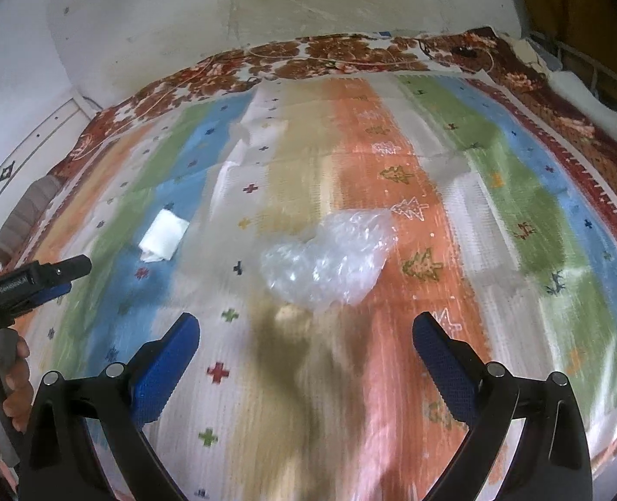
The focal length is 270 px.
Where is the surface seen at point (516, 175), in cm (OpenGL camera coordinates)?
(29.8, 10.4, -28.2)

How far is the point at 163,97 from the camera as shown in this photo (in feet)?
2.556

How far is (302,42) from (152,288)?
3.061ft

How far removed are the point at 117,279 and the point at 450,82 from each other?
2.709ft

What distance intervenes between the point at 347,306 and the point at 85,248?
45.2 centimetres

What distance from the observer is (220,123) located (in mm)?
515

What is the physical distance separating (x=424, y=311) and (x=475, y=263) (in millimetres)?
79

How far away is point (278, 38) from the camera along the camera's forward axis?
0.771 m

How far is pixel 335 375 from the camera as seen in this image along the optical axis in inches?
7.23

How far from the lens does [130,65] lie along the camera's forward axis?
2.564 ft

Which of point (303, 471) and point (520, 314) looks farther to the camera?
point (520, 314)

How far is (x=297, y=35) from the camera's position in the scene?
761 millimetres

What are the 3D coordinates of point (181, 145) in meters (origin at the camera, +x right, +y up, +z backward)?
(-0.274, 0.225, -0.494)

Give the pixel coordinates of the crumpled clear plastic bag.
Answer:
(330, 263)

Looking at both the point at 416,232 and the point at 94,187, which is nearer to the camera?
the point at 416,232

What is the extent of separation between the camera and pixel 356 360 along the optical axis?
18.9cm

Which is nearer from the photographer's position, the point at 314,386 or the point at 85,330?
the point at 314,386

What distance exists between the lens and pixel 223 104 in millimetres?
595
